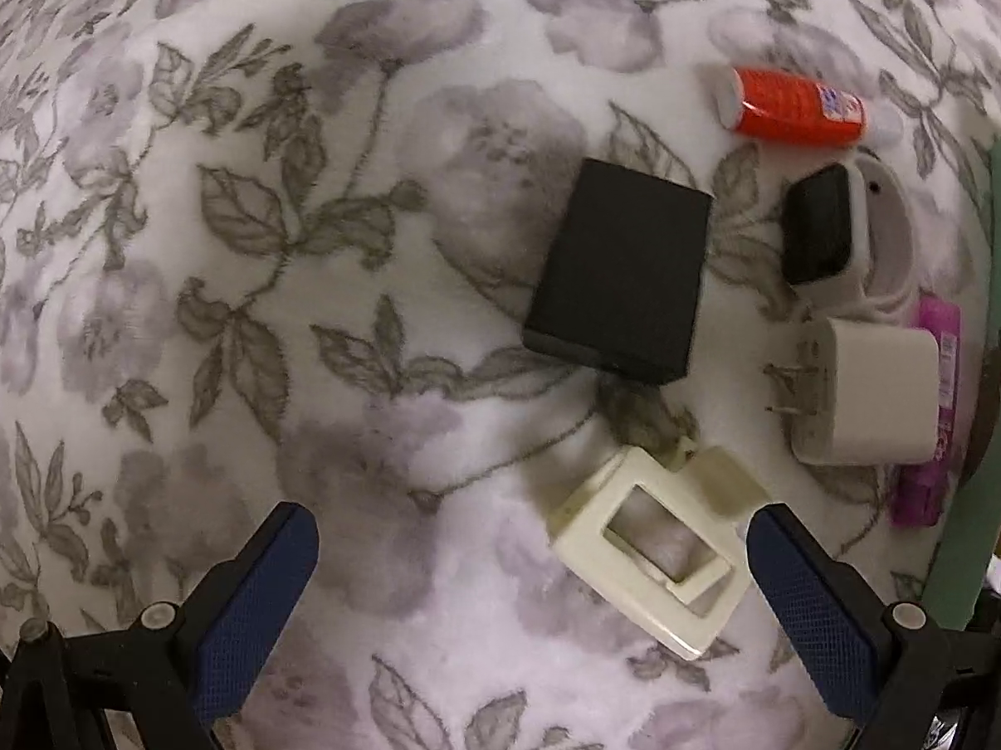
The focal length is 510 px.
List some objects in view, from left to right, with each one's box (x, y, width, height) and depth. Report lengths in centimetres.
- black box: [522, 159, 190, 226], 12.0 cm
- red glue stick: [713, 67, 190, 81], 13.5 cm
- white power adapter: [774, 319, 166, 146], 11.8 cm
- smartwatch with white band: [782, 154, 135, 170], 11.8 cm
- purple tube: [891, 293, 69, 235], 13.0 cm

